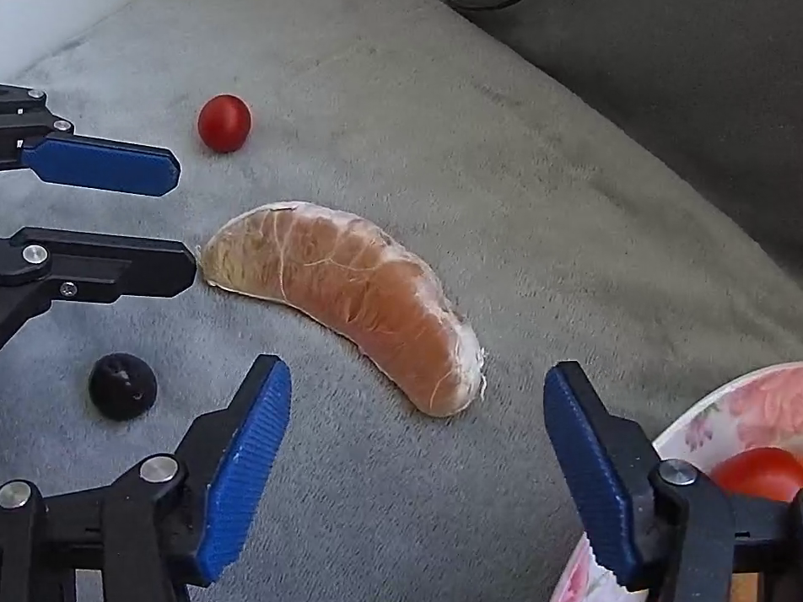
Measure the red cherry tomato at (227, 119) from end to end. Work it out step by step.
Actual span ≈ 2.4 cm
Edge pixels: (204, 143), (244, 103)
Span in the image = √((244 − 204)² + (143 − 103)²) = 57 px
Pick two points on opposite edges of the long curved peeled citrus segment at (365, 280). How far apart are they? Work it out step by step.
Actual span ≈ 3.6 cm
Edge pixels: (335, 330), (391, 238)
Span in the image = √((391 − 335)² + (330 − 238)²) = 108 px
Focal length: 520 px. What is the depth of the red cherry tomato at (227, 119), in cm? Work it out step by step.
Depth = focal length × actual span / span in the image = 520 × 2.4 / 57 = 21.9 cm
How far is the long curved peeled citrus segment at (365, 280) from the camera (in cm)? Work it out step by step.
Depth = focal length × actual span / span in the image = 520 × 3.6 / 108 = 17.3 cm
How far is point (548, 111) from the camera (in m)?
0.23
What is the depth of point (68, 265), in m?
0.12
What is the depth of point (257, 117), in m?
0.23
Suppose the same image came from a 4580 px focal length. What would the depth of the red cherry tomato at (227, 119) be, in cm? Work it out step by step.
Depth = focal length × actual span / span in the image = 4580 × 2.4 / 57 = 192.8 cm
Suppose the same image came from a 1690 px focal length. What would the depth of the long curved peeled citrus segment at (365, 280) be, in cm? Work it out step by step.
Depth = focal length × actual span / span in the image = 1690 × 3.6 / 108 = 56.3 cm
